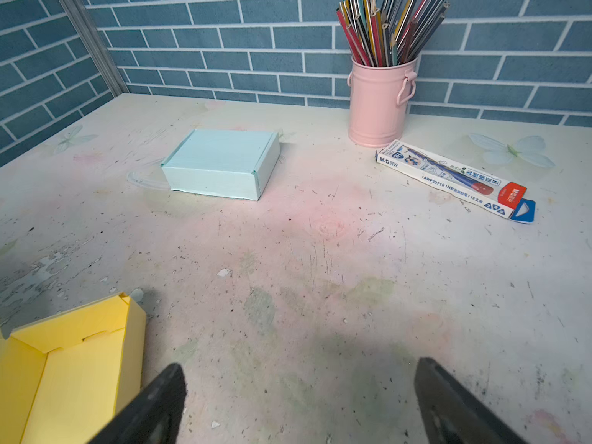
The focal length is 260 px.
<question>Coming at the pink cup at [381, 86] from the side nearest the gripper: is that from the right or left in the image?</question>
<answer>left</answer>
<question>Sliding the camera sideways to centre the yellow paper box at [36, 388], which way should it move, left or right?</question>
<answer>left</answer>
